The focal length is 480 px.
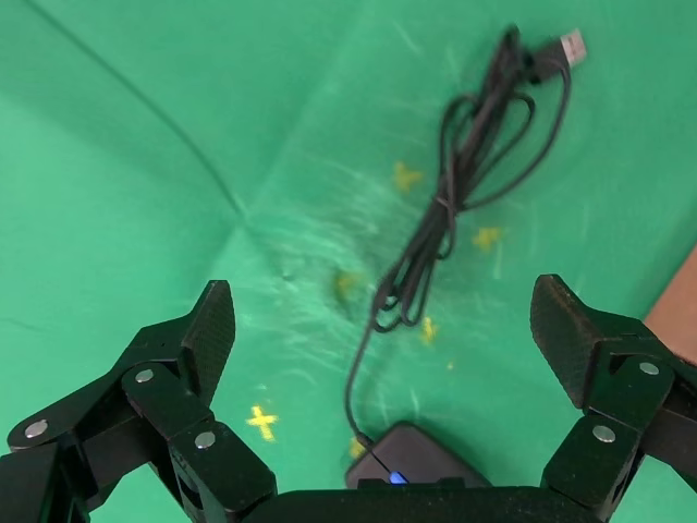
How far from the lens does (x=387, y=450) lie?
26.3 centimetres

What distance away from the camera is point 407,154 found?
0.721 ft

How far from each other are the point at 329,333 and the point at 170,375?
142 millimetres

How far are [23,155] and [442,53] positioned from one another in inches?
7.01

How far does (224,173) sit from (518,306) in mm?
167

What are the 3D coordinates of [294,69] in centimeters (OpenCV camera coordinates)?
(-2.2, -8.0, 19.9)

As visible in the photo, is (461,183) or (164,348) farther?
(461,183)

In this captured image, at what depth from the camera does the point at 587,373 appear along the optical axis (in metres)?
0.114

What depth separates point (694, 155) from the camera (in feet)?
0.835

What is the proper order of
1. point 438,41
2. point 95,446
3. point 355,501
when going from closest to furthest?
point 355,501 → point 95,446 → point 438,41

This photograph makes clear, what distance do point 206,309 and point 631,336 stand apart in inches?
4.21

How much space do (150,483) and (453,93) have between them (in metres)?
0.242

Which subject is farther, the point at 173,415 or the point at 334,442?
the point at 334,442

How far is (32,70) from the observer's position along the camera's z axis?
0.587 feet

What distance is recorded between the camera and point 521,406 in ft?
0.912

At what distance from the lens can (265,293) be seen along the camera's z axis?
0.224 meters

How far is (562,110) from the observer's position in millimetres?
231

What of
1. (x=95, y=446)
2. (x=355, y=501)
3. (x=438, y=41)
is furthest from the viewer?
(x=438, y=41)

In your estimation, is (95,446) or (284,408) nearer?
(95,446)

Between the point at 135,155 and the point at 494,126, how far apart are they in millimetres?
157

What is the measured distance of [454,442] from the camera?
27.5 centimetres

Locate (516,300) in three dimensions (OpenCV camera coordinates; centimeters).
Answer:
(9.1, 2.1, 25.6)

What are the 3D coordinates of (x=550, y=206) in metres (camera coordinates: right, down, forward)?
(0.104, -0.028, 0.244)
